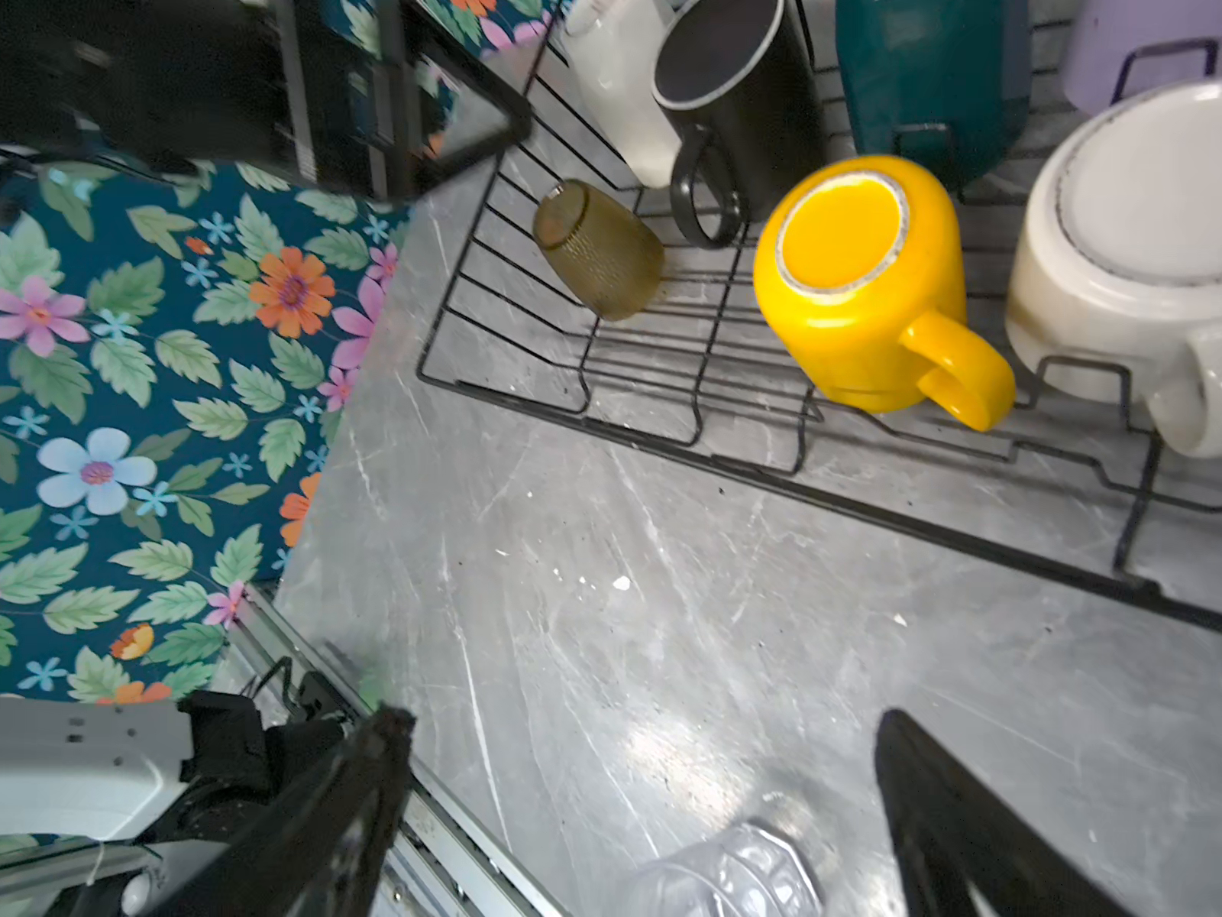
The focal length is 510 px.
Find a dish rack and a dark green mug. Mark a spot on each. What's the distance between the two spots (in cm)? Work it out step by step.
Dish rack: at (1065, 494), depth: about 24.5 cm
Dark green mug: at (932, 59), depth: about 22.0 cm
Difference across the image: about 19.4 cm
Depth difference = 24.5 - 22.0 = 2.5 cm
Straight-line distance = sqrt(difference across the image^2 + depth difference^2) = sqrt(19.4^2 + 2.5^2) = 19.6 cm
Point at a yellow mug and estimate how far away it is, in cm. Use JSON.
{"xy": [856, 269], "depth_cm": 19.8}
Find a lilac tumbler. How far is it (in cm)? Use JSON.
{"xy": [1142, 46], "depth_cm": 21.5}
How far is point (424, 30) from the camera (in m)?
0.19
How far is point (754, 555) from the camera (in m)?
0.32
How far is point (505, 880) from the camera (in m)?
0.36
